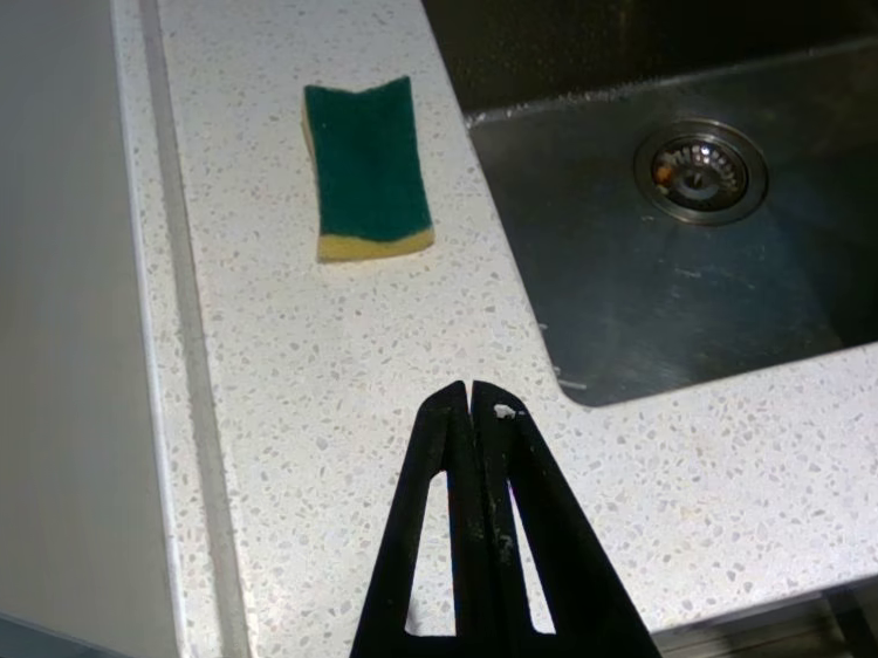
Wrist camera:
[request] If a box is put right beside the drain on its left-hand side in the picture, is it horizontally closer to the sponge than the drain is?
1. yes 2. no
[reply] 1
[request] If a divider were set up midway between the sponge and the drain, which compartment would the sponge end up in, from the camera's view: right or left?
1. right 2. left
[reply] 2
